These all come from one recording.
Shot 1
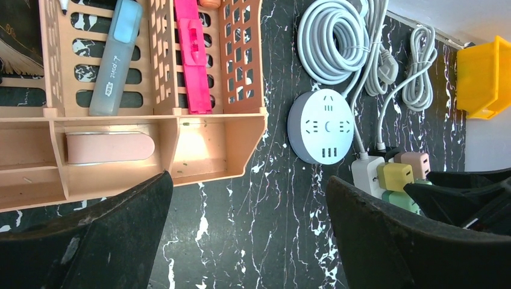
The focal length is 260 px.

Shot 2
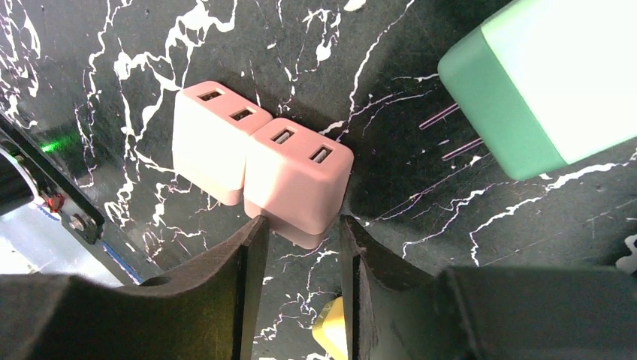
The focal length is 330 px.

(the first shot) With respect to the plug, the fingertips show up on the left side of the frame.
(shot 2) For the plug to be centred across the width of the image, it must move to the right.
